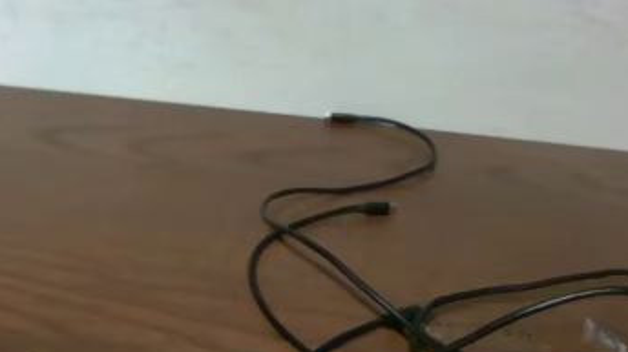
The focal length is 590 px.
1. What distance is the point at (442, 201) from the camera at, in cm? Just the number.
48.5
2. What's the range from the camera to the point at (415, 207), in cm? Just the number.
47.3
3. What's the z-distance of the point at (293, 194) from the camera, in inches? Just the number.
19.0
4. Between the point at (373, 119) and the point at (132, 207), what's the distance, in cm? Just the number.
27.2
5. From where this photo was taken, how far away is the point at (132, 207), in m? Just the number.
0.450
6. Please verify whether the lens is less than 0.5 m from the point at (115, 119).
nope
